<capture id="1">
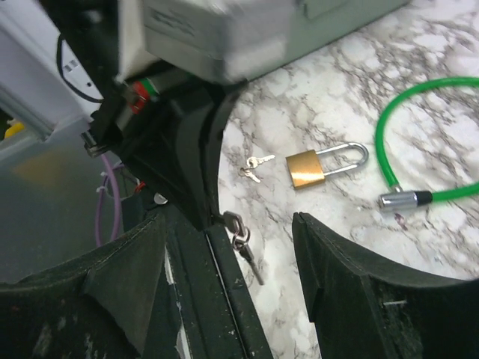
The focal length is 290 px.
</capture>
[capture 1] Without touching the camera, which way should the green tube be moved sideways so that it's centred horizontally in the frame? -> left
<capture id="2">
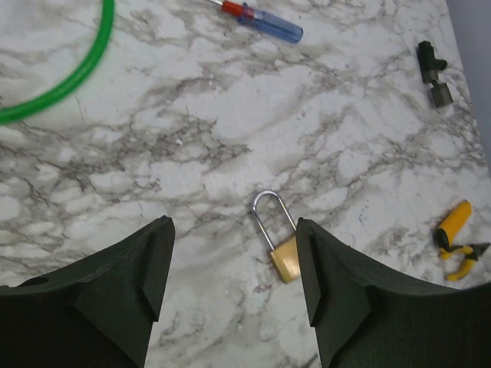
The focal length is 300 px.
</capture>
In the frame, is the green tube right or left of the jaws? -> left
